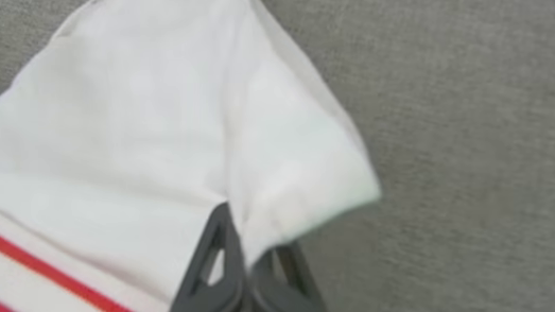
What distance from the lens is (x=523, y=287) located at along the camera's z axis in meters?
0.150

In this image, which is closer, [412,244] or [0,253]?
[0,253]

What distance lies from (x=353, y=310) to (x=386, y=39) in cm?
8.6

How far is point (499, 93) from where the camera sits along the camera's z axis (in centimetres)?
16.6

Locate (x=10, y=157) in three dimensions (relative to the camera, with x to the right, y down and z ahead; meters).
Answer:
(-0.070, 0.000, 0.131)

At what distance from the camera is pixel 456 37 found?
0.173 meters

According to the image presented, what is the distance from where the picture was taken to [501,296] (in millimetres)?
149

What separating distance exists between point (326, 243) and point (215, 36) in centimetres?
6.9

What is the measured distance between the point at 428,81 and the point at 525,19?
3.8cm

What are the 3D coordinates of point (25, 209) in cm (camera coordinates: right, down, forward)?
(-6.2, 1.3, 12.4)

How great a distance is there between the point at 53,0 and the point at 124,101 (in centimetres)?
6.9

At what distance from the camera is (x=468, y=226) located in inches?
6.11

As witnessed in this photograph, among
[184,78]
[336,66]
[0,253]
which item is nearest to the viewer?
[0,253]

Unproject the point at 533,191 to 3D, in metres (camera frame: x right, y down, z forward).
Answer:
(0.075, 0.011, 0.157)

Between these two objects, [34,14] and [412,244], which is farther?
[34,14]

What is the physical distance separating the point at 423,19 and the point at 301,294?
12.3 cm

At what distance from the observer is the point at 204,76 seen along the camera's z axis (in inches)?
5.64

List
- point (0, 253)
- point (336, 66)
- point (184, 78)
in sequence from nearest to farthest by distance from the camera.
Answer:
point (0, 253) → point (184, 78) → point (336, 66)

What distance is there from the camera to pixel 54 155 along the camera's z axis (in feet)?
0.434

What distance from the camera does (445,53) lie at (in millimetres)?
171

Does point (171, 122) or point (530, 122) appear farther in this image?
point (530, 122)

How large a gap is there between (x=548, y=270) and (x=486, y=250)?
1.7 cm

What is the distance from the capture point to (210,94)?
140mm
